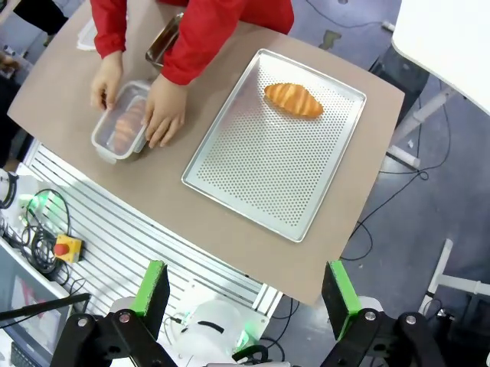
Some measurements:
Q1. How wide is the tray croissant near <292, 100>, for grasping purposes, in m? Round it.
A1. ~0.07 m.

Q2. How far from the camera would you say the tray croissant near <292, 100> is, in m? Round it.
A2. ~0.61 m.

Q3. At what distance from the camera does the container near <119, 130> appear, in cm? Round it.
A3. ~64 cm.

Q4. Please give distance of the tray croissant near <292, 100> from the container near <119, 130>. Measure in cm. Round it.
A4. ~43 cm.

